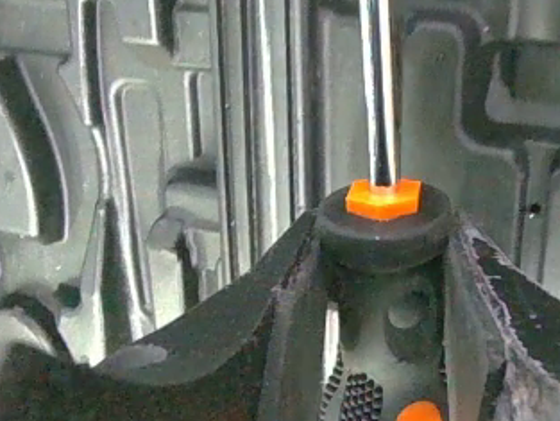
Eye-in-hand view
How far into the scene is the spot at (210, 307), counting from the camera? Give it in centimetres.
approximately 9.7 centimetres
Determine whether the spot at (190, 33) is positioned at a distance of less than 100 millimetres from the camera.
no
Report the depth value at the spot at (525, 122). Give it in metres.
approximately 0.153 metres
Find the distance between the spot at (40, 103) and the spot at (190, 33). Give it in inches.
approximately 2.9 inches
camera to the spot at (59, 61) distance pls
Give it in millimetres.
approximately 224 millimetres
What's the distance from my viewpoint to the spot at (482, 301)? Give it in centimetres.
approximately 9.3 centimetres
